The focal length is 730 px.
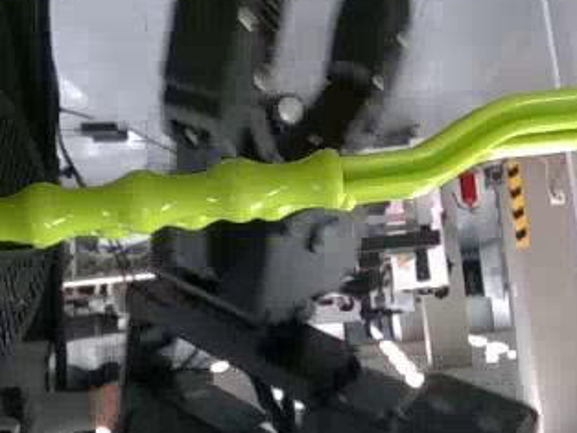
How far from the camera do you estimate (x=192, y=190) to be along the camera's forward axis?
15.4cm

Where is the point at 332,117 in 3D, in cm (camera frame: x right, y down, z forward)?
(1.6, -3.6, 26.7)

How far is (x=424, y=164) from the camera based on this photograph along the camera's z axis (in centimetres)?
16.2

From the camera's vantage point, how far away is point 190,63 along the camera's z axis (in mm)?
209

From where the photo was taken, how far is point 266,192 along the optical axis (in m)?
0.155

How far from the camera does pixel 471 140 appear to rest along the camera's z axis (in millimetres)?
166

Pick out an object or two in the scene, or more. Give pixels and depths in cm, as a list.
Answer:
- green basket handle [150, 203]: 15.3 cm

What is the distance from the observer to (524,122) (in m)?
0.171

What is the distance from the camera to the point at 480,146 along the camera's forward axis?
167 millimetres

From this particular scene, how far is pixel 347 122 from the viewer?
266 mm
